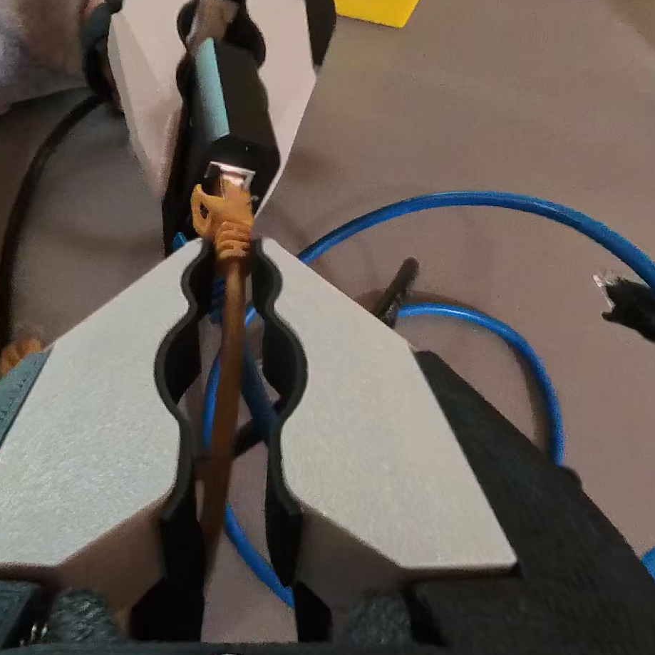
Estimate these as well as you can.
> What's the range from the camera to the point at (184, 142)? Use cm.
16 centimetres.
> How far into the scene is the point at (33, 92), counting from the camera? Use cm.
27 centimetres.
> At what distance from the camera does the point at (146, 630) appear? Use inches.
9 inches.
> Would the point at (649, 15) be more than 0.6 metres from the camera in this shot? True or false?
False.
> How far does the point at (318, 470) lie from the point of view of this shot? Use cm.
8 centimetres.
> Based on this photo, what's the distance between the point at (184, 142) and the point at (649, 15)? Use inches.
16 inches.
